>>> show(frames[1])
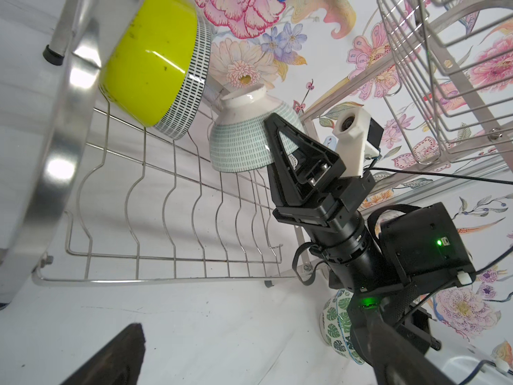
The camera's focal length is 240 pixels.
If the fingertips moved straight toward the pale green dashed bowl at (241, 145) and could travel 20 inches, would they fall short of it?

no

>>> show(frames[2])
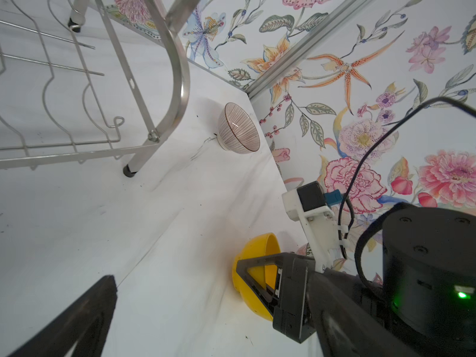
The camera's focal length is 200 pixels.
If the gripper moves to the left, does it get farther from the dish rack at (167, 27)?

no

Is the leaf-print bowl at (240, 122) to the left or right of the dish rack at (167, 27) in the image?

right

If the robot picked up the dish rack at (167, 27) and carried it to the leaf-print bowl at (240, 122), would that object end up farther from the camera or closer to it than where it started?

farther

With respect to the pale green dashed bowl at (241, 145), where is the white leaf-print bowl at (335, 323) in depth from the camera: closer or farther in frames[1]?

farther

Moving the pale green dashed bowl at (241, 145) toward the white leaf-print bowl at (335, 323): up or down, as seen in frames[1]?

down

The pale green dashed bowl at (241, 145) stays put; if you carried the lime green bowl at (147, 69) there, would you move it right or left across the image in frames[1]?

right

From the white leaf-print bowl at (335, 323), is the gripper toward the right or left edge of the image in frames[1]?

left

